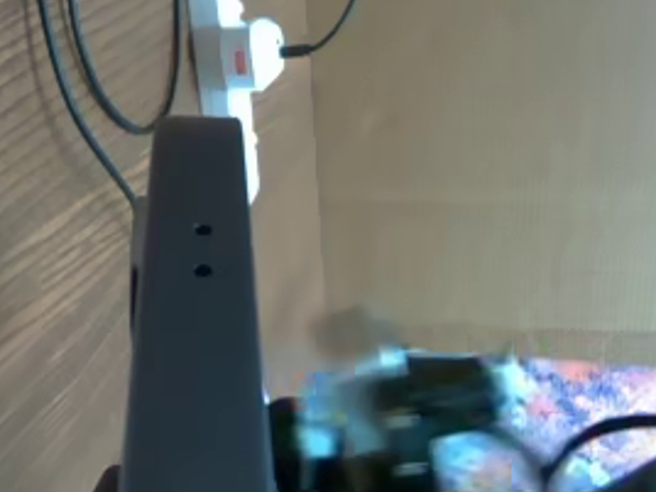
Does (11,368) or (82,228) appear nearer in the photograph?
(11,368)

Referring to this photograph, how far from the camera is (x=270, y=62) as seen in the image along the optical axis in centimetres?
59.7

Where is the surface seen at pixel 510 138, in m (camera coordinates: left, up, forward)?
(-0.210, 0.128, 0.982)

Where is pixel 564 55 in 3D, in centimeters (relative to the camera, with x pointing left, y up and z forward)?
(-25.9, 21.5, 93.7)

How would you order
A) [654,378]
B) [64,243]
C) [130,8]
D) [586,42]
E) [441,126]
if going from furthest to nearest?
[654,378]
[441,126]
[586,42]
[130,8]
[64,243]

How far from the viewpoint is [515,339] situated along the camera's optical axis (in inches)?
42.54

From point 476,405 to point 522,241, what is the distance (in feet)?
2.515

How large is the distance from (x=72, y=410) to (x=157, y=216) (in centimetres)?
35.9

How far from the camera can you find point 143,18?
50.1cm

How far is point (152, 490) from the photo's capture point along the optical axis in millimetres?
73

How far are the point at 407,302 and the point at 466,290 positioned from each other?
0.077 metres

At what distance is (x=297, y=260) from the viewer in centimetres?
95.0

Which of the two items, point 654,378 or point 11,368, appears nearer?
point 11,368

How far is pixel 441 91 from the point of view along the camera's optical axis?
0.974 metres

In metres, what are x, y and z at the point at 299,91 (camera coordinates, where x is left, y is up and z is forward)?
(0.036, 0.181, 0.937)

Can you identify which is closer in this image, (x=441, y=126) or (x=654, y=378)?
(x=441, y=126)

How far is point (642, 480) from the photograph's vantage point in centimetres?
26.0

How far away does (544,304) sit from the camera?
1056 millimetres

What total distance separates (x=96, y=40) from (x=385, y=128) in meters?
0.597

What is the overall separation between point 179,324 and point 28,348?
32.4 centimetres

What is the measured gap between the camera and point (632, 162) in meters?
0.970

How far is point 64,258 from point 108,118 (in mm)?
94

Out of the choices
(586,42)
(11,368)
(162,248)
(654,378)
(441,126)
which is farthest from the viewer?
(654,378)
